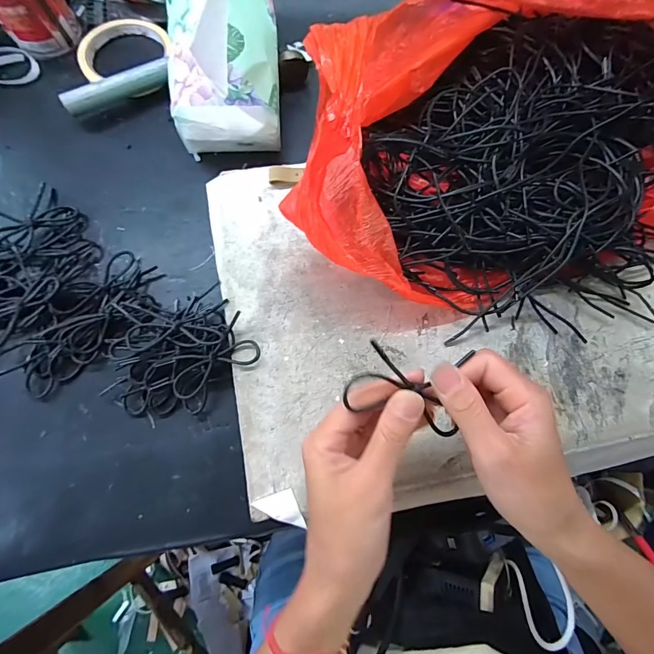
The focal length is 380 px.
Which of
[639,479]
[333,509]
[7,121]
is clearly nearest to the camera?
[333,509]

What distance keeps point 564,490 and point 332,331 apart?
7.63 inches

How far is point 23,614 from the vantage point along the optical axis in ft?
3.059

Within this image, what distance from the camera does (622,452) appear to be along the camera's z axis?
28.8cm

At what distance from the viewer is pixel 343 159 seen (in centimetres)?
27.1

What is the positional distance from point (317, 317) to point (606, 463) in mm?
267

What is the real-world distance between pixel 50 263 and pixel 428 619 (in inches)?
16.96

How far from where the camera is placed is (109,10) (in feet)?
1.416

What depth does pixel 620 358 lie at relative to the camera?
301 mm

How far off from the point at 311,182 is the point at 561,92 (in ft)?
0.892

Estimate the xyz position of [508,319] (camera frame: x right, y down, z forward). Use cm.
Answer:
(16.0, -0.7, 31.5)

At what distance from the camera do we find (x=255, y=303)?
0.326m

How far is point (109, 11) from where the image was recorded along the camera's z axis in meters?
0.432

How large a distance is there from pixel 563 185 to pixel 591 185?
1.50 inches

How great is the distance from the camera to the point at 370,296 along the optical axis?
326mm

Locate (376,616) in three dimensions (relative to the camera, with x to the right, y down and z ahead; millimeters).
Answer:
(42, 226, 302)

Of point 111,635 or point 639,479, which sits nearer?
point 639,479

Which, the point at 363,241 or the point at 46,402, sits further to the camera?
the point at 46,402

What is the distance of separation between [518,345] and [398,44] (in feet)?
0.995

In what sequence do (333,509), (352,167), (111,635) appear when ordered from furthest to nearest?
(111,635)
(352,167)
(333,509)

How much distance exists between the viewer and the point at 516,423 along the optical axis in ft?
0.668

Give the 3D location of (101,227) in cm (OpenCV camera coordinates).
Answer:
(-20.6, -9.4, 37.9)

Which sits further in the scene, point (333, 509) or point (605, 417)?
point (605, 417)
